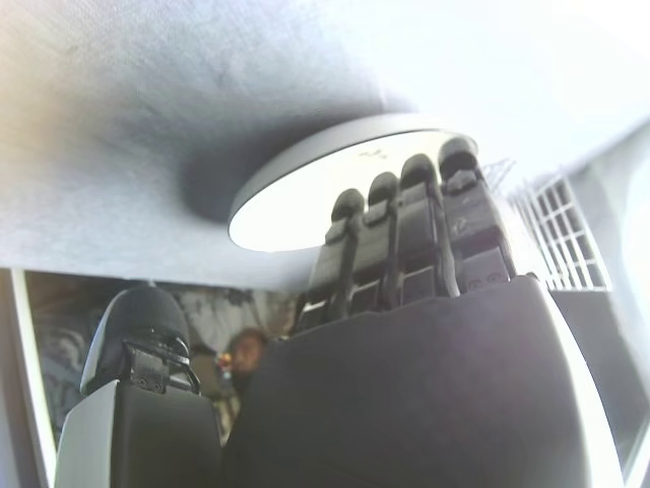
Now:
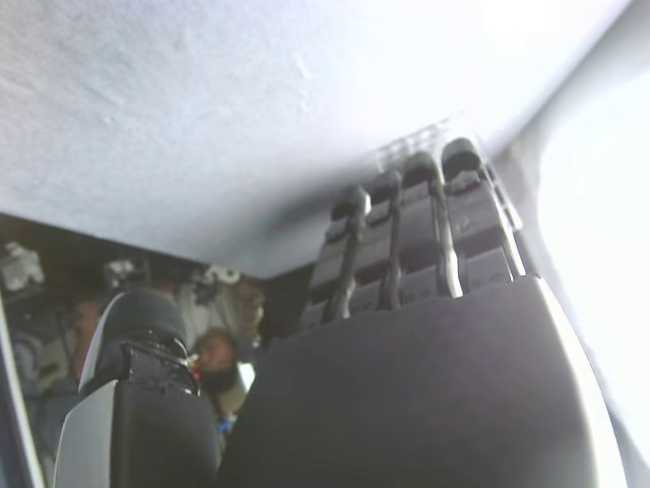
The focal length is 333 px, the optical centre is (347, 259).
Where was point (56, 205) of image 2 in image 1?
[75, 257]
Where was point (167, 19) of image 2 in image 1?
[206, 46]
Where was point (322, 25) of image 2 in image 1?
[420, 44]
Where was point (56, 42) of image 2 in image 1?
[45, 86]
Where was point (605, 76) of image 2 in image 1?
out of view
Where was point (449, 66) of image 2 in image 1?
[561, 85]
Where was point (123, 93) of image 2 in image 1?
[147, 142]
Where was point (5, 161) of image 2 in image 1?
[5, 223]
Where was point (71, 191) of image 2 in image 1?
[92, 244]
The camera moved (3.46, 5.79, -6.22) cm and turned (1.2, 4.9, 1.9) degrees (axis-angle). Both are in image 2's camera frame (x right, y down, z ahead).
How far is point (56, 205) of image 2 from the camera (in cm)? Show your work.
Match in image 1: (75, 257)
Lens distortion: small
Corrected for the turn = (75, 257) rotated by (-1.2, -4.9, -1.9) degrees = (24, 274)
Parallax in y = 274 − 205 = 69 px
Pixels from centre = 274 − 259 = 15 px
Depth = (focal length × move down − pixels from centre × move ahead) ÷ parallax = (333 × 5.79 − 15 × (-6.22)) ÷ 69 = (1928.07 − (-93.3)) ÷ 69 = 2021.37 ÷ 69 = 29.3 cm
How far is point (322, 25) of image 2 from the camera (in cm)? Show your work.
Match in image 1: (420, 44)
Lens distortion: small
Corrected for the turn = (420, 44) rotated by (-1.2, -4.9, -1.9) degrees = (383, 55)
Parallax in x = 383 − 322 = 61 px
Pixels from centre = 383 − 347 = 36 px
Depth = (focal length × move right − pixels from centre × move ahead) ÷ parallax = (333 × 3.46 − 36 × (-6.22)) ÷ 61 = (1152.18 − (-223.92)) ÷ 61 = 1376.1 ÷ 61 = 22.6 cm
